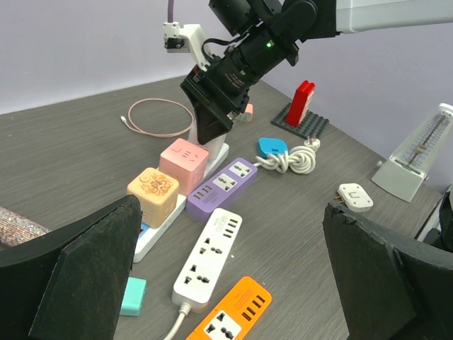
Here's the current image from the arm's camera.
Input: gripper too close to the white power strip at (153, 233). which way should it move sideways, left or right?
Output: right
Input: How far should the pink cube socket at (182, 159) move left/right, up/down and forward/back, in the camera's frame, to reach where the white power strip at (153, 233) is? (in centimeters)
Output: left by 3.5 centimeters, down by 10.8 centimeters and back by 3.9 centimeters
